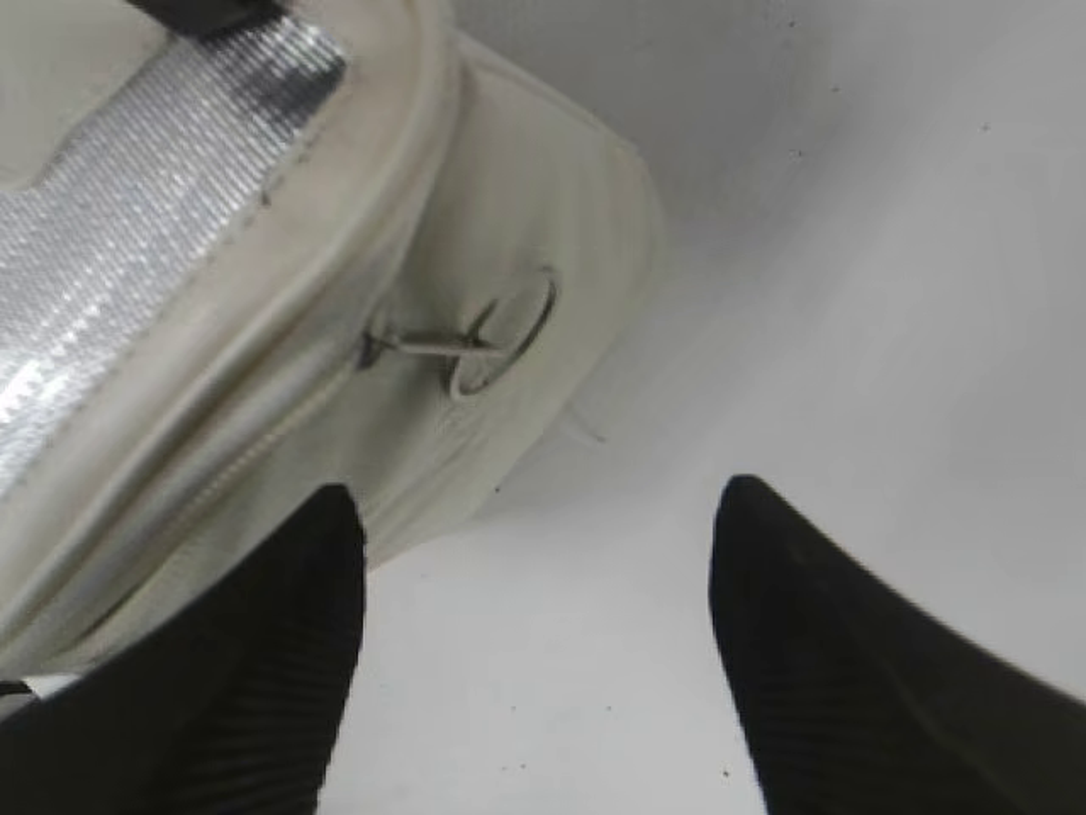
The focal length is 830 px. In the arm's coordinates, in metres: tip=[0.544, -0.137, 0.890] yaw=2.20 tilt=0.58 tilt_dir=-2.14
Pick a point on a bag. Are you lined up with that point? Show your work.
Bag: at (543, 187)
Where the gripper would land: (624, 510)
Error right in the picture ~ -0.004 m
Error up in the picture ~ 0.063 m
Picture right, in the arm's axes = (cos(yaw), sin(yaw)) = (cos(2.20), sin(2.20)) = (-0.589, 0.808)
Picture up, in the arm's axes = (-sin(yaw), cos(yaw)) = (-0.808, -0.589)
Move = error right * picture right + error up * picture up = -0.004 * (-0.589, 0.808) + 0.063 * (-0.808, -0.589) = (-0.049, -0.040) m
Target = tip + move = (0.544, -0.137) + (-0.049, -0.040) = (0.495, -0.177) m
Distance to move = sqrt((-0.049)**2 + (-0.040)**2) = 0.063 m
Lined up (within 0.02 m)? 0.063 >= 0.02, so no
